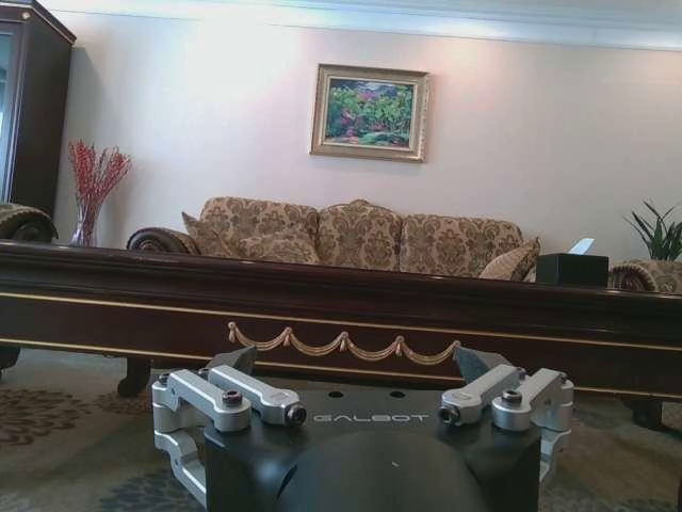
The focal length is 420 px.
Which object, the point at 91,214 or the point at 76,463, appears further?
the point at 91,214

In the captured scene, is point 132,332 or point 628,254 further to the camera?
point 628,254

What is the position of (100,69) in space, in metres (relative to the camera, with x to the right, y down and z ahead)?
(-1.724, -1.389, 3.040)

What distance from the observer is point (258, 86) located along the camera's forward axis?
301.6cm

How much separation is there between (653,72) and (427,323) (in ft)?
10.994

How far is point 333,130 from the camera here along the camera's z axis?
2.986 meters

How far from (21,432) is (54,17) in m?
2.895

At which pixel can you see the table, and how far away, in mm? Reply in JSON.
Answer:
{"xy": [341, 304], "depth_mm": 822}

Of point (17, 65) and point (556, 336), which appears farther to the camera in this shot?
point (17, 65)

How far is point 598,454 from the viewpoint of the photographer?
131.1cm

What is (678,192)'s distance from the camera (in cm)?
292.2

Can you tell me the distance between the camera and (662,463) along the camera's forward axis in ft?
4.241

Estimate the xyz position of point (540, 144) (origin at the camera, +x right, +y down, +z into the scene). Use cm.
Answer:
(146.2, -81.6, 295.9)

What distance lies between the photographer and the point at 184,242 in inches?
82.00

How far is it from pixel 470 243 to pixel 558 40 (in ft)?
5.671

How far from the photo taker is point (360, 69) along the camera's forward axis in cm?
298.8

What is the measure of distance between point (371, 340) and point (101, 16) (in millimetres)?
3474

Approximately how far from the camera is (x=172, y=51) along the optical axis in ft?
9.967
